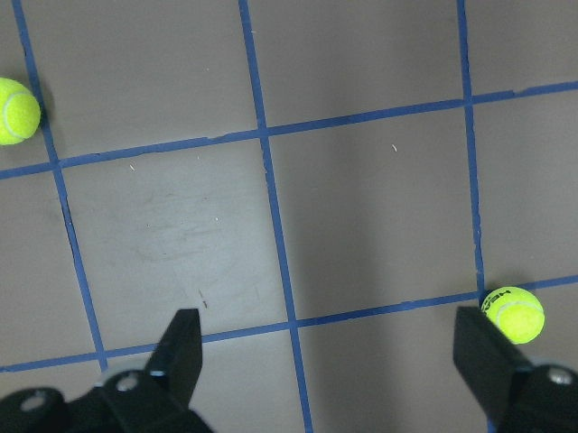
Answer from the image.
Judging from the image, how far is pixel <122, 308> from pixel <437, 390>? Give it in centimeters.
42.0
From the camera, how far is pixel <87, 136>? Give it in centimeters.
48.4
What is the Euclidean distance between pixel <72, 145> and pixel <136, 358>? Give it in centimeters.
27.2
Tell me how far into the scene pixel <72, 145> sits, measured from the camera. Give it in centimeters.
48.5
